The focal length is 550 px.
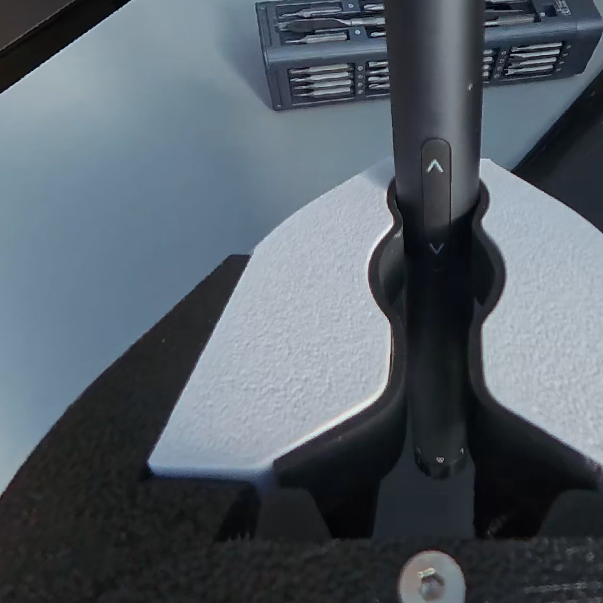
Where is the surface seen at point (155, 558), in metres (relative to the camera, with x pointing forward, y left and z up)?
(0.065, 0.013, -0.024)

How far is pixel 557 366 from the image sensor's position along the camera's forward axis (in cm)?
7.1

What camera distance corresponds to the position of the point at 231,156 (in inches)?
10.70

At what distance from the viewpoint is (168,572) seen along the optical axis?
0.059 m

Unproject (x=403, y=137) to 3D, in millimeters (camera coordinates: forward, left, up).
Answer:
(94, -19, 29)

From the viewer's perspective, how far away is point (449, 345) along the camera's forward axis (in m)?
0.118

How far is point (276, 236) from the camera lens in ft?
0.334

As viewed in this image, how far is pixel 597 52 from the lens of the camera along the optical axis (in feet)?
0.897

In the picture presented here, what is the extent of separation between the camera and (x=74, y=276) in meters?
0.259

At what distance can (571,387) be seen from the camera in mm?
68

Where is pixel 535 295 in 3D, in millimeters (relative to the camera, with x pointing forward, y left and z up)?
(81, -37, 1)

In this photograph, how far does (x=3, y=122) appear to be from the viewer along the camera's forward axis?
288mm
